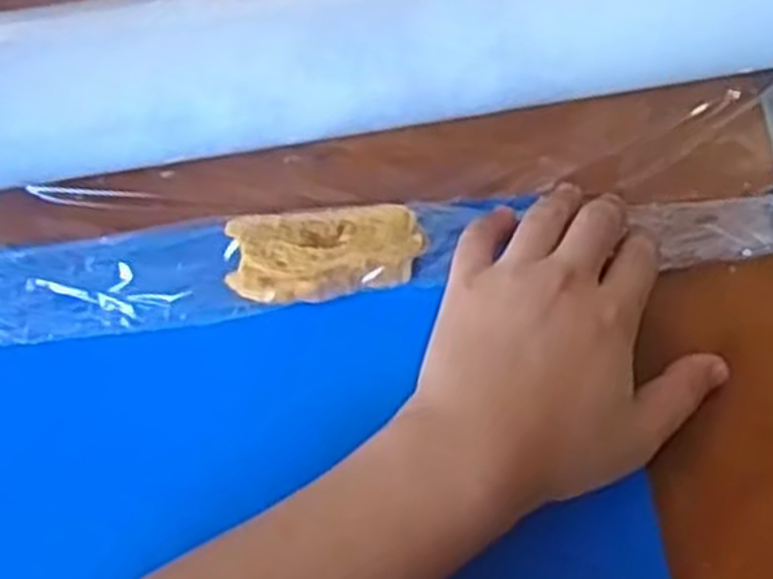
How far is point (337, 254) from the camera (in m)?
0.44
